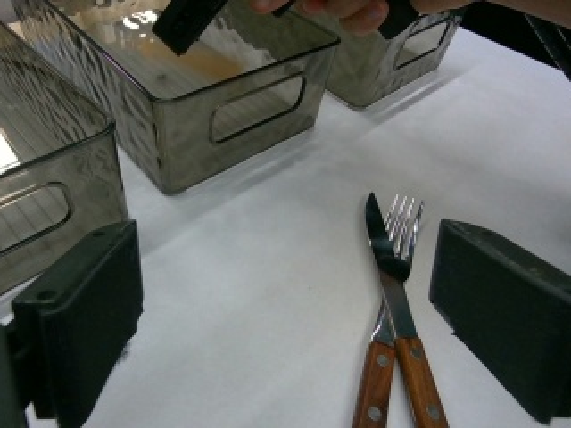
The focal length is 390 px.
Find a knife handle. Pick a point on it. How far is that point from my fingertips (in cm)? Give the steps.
Where the fingertips would meet: at (292, 236), depth: about 11.2 cm
Knife handle: at (375, 402), depth: about 18.1 cm
Ahead = object depth - fingertip depth = 18.1 - 11.2 = 6.9 cm
Right of the fingertips: about 4.6 cm
Down from the fingertips: about 8.3 cm
Straight-line distance = sqrt(ahead^2 + right^2 + down^2) = sqrt(6.9^2 + 4.6^2 + 8.3^2) = 11.7 cm
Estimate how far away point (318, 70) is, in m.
0.278
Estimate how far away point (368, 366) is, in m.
0.194
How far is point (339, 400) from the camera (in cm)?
18.9
